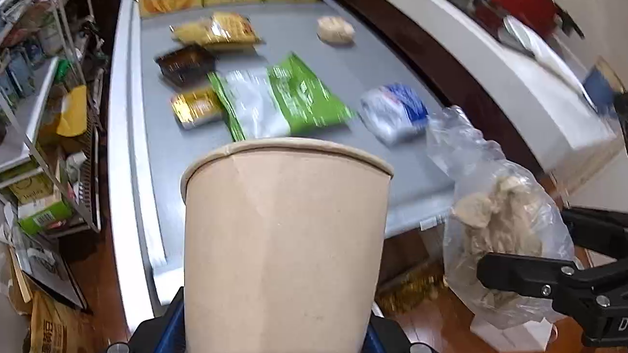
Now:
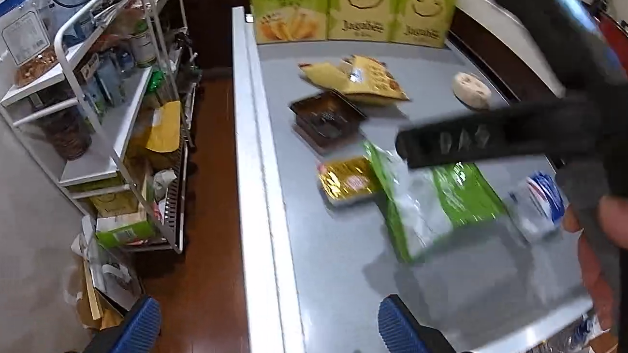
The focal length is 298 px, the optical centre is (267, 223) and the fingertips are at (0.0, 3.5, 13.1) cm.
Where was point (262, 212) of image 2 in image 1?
[125, 140]
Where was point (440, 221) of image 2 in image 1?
[280, 126]
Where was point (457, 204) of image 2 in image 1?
[297, 110]
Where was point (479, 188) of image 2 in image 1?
[324, 96]
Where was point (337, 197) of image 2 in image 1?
[187, 120]
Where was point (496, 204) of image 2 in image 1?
[344, 110]
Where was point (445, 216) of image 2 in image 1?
[285, 121]
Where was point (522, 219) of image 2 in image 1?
[376, 122]
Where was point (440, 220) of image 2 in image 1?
[281, 125]
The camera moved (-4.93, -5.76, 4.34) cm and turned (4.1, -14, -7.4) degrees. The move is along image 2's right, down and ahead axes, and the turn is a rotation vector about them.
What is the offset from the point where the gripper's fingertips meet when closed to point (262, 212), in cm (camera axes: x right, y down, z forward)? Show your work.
Same point in image 1: (125, 140)
Lens distortion: too large to triangulate
Depth by eye ≈ 20.4 cm
Right of the camera = (x - centre x) · depth / focal length = (262 - 267) · 20.4 / 298 = -0.3 cm
Down from the camera = (y - centre y) · depth / focal length = (212 - 223) · 20.4 / 298 = -0.8 cm
From the fingertips = (right, down, depth) - fingertips = (-0.3, -0.8, 20.4) - (0.0, 3.5, 13.1) = (-0.3, -4.3, 7.3) cm
Would closing now pinch that exact spot? no
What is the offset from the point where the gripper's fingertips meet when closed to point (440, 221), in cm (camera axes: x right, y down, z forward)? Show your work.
Same point in image 1: (280, 126)
Lens distortion: too large to triangulate
Depth by eye ≈ 19.2 cm
Right of the camera ≈ 12.7 cm
Down from the camera ≈ -0.1 cm
From the fingertips = (right, down, depth) - fingertips = (12.7, -0.1, 19.2) - (0.0, 3.5, 13.1) = (12.7, -3.6, 6.1) cm
Would closing now pinch that exact spot? no
